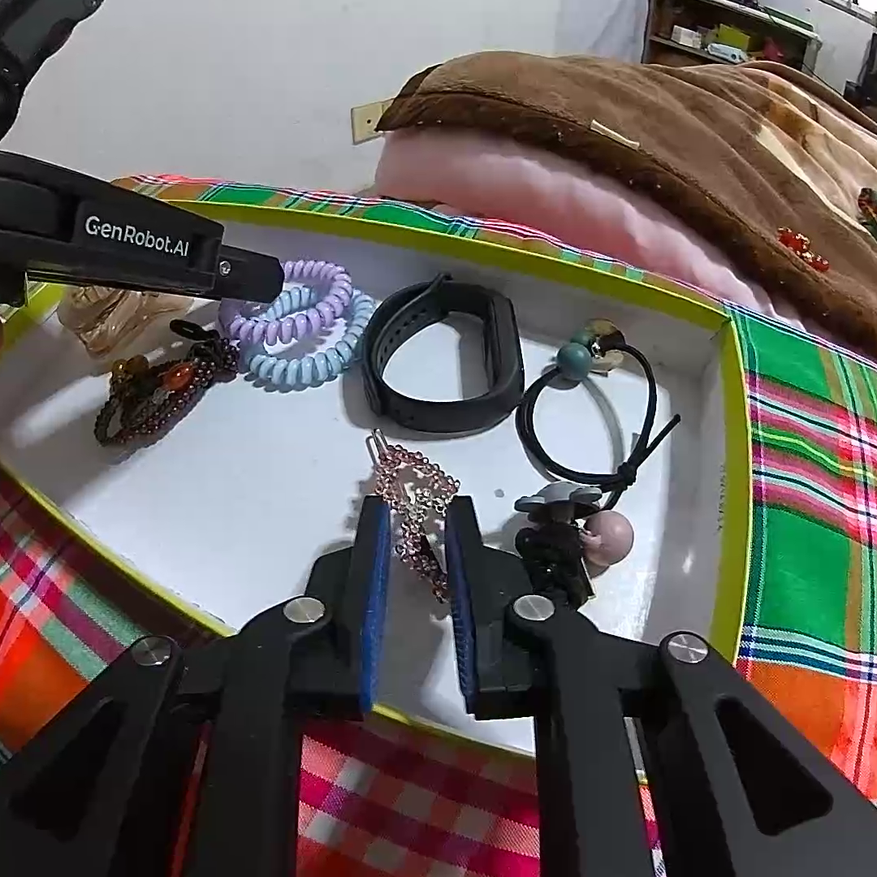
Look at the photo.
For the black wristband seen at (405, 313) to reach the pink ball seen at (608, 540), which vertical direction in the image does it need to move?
Down.
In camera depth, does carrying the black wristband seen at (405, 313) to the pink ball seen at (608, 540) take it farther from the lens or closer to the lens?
Closer.
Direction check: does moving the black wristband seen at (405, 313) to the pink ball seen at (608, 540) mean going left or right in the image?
Right.
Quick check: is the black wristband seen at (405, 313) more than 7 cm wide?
No.
